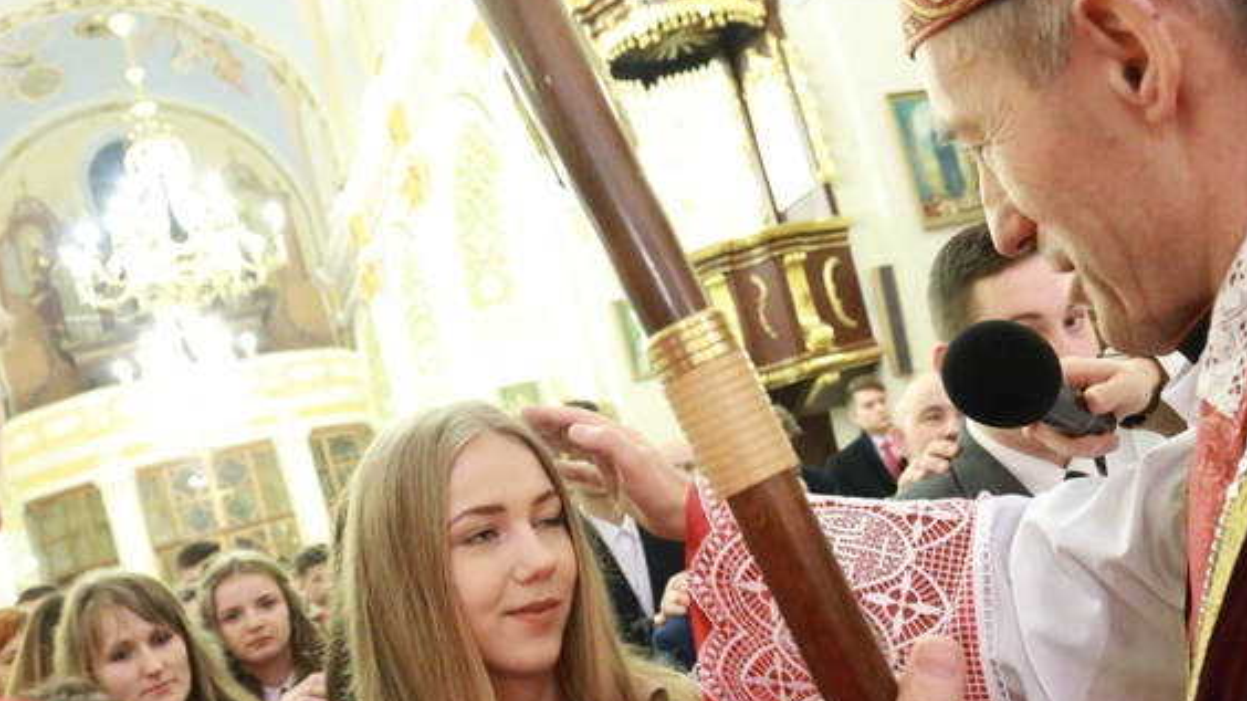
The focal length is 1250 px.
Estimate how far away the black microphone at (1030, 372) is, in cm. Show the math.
Edges: (974, 323), (1073, 437)
True size across the view ≈ 17.4 cm
Size in pixels = √((1073 - 974)² + (437 - 323)²) = 151 px
Distance from the camera = focal length × true size / size in pixels = 1250 × 17.4 / 151 = 144.0 cm
